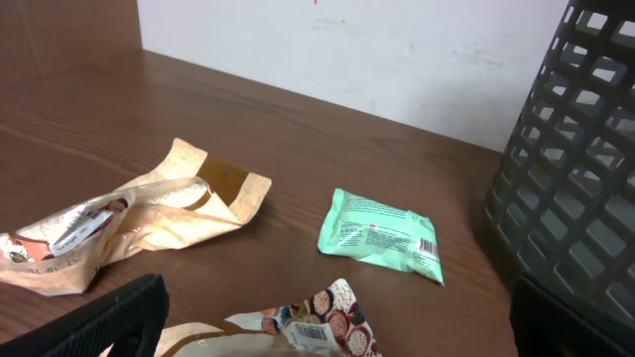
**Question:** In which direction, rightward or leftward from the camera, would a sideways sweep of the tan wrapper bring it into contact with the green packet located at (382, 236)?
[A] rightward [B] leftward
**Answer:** A

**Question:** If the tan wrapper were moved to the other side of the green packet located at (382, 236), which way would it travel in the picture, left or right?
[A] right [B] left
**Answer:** A

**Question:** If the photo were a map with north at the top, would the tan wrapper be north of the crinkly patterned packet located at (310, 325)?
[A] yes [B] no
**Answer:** A

